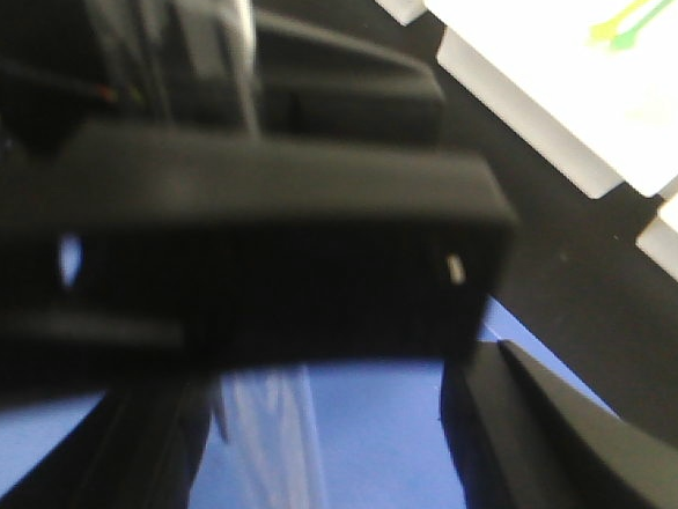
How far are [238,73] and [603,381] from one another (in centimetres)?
29.8

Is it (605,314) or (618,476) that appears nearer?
(618,476)

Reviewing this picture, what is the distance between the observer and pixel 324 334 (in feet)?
0.208

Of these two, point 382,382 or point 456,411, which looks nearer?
point 456,411

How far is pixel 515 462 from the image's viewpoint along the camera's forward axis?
0.076 m

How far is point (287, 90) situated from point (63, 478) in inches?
2.33

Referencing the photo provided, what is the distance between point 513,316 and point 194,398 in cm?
24.7

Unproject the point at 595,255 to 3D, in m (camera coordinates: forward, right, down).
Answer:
(0.340, 0.149, 0.000)

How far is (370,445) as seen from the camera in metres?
0.277

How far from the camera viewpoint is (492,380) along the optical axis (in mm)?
90

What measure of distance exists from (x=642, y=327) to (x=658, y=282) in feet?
0.104

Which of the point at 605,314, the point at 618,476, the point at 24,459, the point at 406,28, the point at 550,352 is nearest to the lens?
the point at 618,476

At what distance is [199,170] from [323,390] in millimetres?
239

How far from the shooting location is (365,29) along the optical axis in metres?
0.370

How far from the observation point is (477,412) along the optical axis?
0.085 meters

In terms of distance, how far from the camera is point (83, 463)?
0.073 meters

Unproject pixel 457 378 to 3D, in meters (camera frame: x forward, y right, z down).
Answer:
(0.093, 0.019, 0.020)

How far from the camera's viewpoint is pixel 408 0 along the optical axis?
0.306 meters

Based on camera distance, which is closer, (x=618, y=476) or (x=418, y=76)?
(x=618, y=476)

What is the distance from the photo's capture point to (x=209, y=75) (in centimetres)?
7.3

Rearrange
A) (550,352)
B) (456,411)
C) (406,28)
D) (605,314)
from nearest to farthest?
(456,411), (550,352), (605,314), (406,28)

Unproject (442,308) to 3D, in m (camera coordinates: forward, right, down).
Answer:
(0.061, 0.011, 0.006)

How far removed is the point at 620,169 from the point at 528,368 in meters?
0.227
